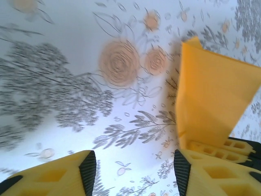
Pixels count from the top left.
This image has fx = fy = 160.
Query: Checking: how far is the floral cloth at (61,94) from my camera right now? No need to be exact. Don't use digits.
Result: One hundred seventeen millimetres
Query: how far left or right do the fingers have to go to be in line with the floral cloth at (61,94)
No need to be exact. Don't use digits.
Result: Fifty-four millimetres left
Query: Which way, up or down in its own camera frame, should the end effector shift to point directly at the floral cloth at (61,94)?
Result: Up
